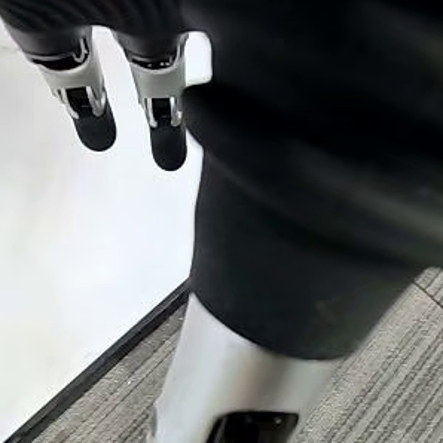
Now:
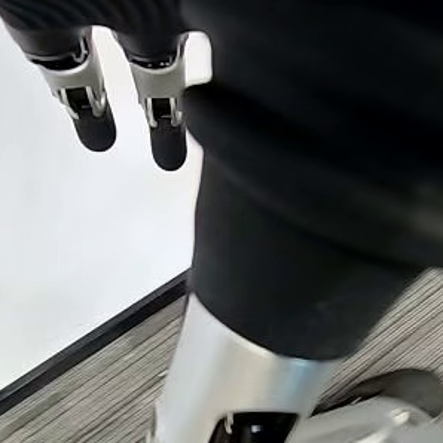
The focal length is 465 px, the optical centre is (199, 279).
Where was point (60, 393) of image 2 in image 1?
[67, 429]
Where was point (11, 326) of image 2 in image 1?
[23, 366]
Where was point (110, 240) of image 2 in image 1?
[115, 267]
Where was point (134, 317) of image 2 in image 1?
[129, 342]
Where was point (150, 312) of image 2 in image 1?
[144, 335]
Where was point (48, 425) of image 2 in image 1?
out of view
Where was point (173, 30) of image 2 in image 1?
on the gripper
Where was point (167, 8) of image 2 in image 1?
on the gripper
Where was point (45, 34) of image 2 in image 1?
on the gripper
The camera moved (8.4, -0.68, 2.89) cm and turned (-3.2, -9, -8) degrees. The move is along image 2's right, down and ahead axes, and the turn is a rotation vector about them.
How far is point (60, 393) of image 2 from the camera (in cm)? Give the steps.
Match in image 1: (67, 429)
Lens distortion: small
Without the rotation = (67, 429) rotated by (3.2, 9, 8) degrees = (128, 383)
Parallax in x = 128 - 60 = 68 px
Pixels from centre = 128 - 199 = -71 px
Depth = (focal length * move right - pixels from centre * move ahead) / parallax = (465 * 8.4 - (-71) * 2.89) / 68 = (3906 - (-205.19)) / 68 = 4111.19 / 68 = 60.5 cm
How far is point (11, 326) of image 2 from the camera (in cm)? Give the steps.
Match in image 1: (23, 366)
Lens distortion: small
Without the rotation = (23, 366) rotated by (3.2, 9, 8) degrees = (95, 317)
Parallax in x = 95 - 11 = 84 px
Pixels from centre = 95 - 199 = -104 px
Depth = (focal length * move right - pixels from centre * move ahead) / parallax = (465 * 8.4 - (-104) * 2.89) / 84 = (3906 - (-300.56)) / 84 = 4206.56 / 84 = 50.1 cm
